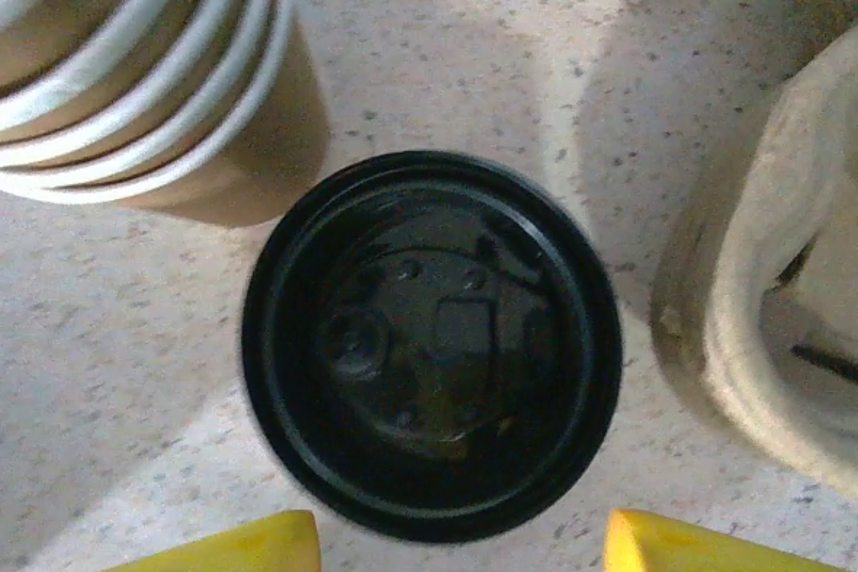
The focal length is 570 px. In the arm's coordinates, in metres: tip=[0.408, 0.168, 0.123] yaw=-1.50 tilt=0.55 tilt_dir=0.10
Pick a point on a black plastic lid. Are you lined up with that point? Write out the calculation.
Black plastic lid: at (431, 333)
Going straight down, the gripper lands at: (463, 490)
Offset right in the picture ~ -0.008 m
Offset up in the picture ~ 0.038 m
Picture right, in the arm's axes = (cos(yaw), sin(yaw)) = (cos(-1.50), sin(-1.50)) = (0.071, -0.997)
Picture up, in the arm's axes = (-sin(yaw), cos(yaw)) = (0.997, 0.071)
Move = offset right * picture right + offset up * picture up = -0.008 * (0.071, -0.997) + 0.038 * (0.997, 0.071) = (0.037, 0.011) m
Target = tip + move = (0.408, 0.168) + (0.037, 0.011) = (0.445, 0.179) m
Length of the move = sqrt(0.037**2 + 0.011**2) = 0.039 m
Lined up (within 0.02 m)? 0.039 >= 0.02, so no
